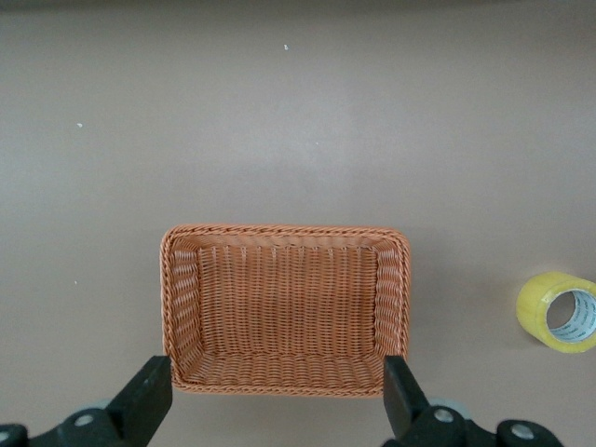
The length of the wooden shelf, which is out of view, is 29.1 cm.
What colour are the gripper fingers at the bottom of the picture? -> The gripper fingers are black.
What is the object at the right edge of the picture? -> It is a roll of tape.
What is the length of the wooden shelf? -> The wooden shelf is 29.1 cm long.
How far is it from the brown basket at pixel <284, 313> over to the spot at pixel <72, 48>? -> 51.0 centimeters
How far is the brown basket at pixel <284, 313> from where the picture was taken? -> 55.7 centimeters
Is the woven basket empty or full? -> Empty
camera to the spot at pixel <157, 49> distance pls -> 53.2 centimeters
